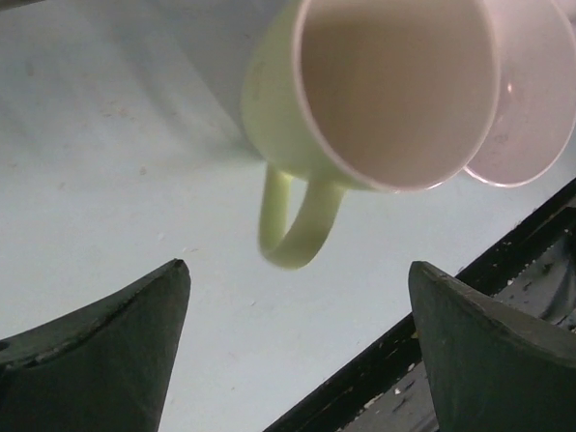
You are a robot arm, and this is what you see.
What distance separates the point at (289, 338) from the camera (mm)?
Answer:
240 mm
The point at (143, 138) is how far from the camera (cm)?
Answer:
20.2 cm
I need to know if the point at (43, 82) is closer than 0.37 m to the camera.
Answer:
Yes
